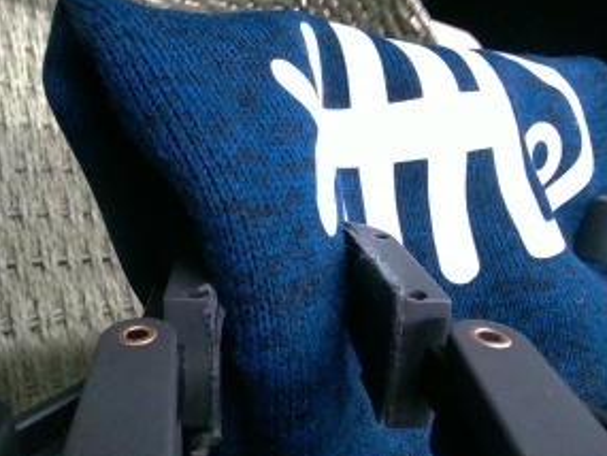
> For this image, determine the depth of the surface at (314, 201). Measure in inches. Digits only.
3
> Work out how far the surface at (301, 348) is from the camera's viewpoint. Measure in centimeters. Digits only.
8
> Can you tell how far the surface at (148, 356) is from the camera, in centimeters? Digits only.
6
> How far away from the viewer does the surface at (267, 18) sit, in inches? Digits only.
4
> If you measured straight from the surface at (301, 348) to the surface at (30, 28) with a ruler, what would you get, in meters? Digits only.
0.26
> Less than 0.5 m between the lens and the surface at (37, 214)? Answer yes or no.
yes
